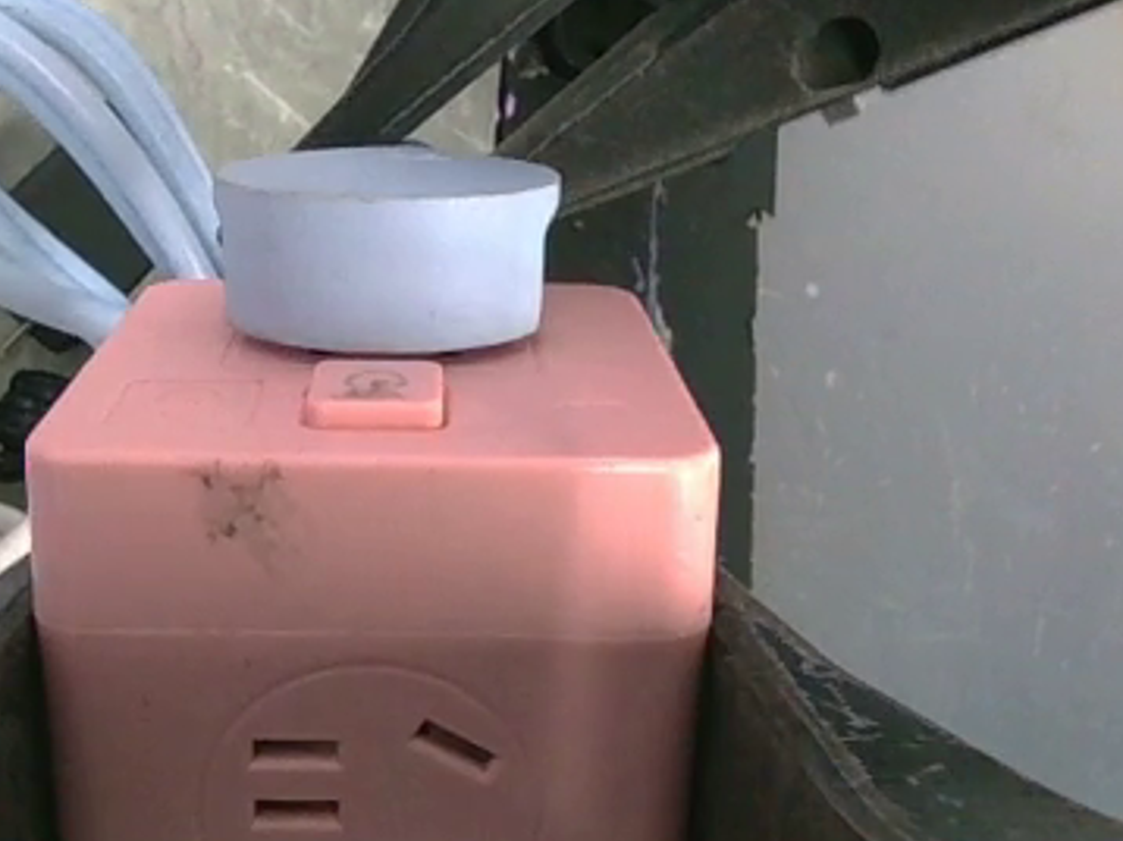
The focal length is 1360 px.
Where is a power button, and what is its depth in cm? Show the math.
Location: (371, 393)
Edges: (308, 395), (443, 395)
Size in pixels = 443 − 308 = 135 px
Physical size ≈ 1.2 cm
Depth = focal length × physical size / size in pixels = 1360 × 1.2 / 135 = 12.1 cm
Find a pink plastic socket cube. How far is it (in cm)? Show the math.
Location: (371, 550)
Edges: (46, 648), (702, 653)
Size in pixels = √((702 − 46)² + (653 − 648)²) = 656 px
Physical size ≈ 5.6 cm
Depth = focal length × physical size / size in pixels = 1360 × 5.6 / 656 = 11.6 cm
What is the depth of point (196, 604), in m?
0.113
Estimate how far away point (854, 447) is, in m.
0.501
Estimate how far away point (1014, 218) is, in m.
0.599
